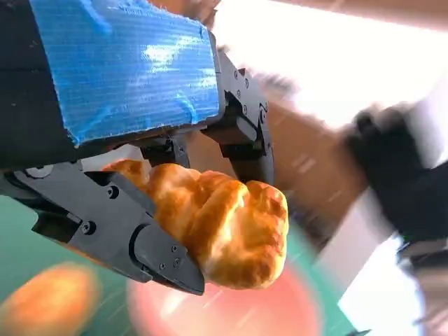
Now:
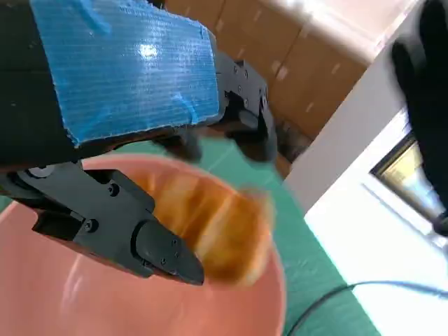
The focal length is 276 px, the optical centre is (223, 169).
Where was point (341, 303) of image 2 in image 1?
out of view
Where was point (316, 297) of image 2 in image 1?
out of view
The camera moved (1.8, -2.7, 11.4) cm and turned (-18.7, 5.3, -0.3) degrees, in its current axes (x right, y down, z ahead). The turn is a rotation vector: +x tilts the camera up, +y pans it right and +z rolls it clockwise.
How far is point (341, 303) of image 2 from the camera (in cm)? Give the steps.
Same point in image 1: out of view, so can't triangulate
Depth by eye ≈ 33.4 cm
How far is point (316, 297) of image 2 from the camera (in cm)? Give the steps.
Same point in image 1: out of view, so can't triangulate
Depth by eye ≈ 32.7 cm
